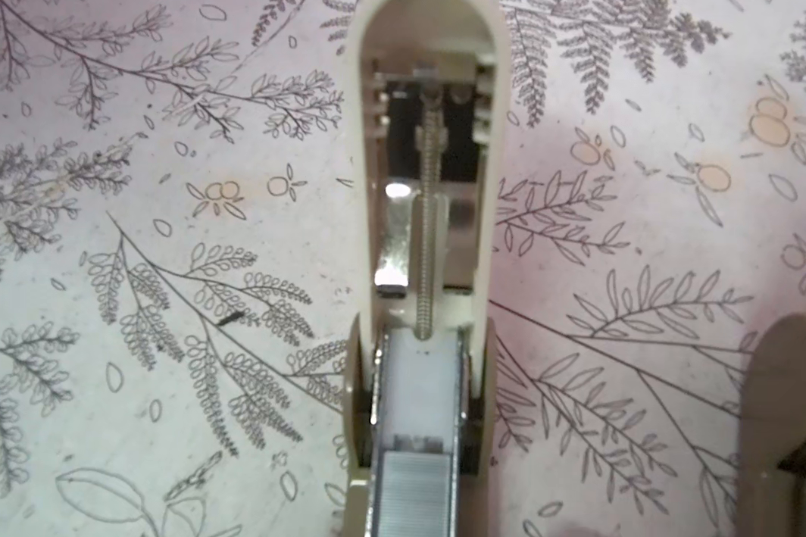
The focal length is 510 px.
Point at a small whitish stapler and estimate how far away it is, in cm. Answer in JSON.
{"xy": [390, 417], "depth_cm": 8.9}
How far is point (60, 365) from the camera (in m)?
0.117
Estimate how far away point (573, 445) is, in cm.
10.8
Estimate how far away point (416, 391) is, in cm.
9.0
